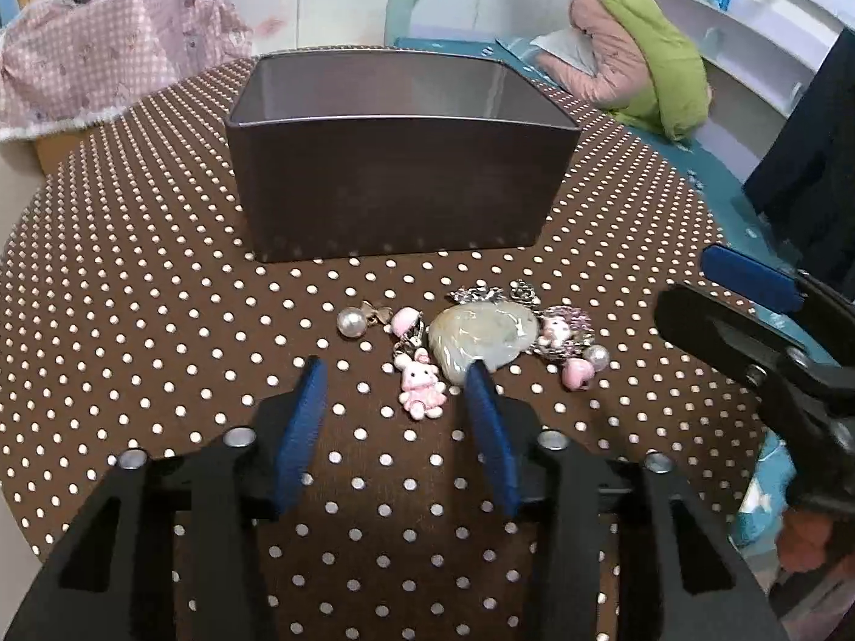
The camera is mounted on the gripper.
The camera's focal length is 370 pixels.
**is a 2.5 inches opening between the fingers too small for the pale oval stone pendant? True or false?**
false

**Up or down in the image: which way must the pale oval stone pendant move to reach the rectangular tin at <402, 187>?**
up

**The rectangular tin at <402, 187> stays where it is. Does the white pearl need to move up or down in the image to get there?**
up

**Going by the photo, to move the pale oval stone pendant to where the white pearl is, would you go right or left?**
left

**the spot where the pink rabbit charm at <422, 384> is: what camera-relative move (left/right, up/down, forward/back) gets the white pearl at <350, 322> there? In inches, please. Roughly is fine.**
1 inch to the right, then 1 inch down, then 0 inches back

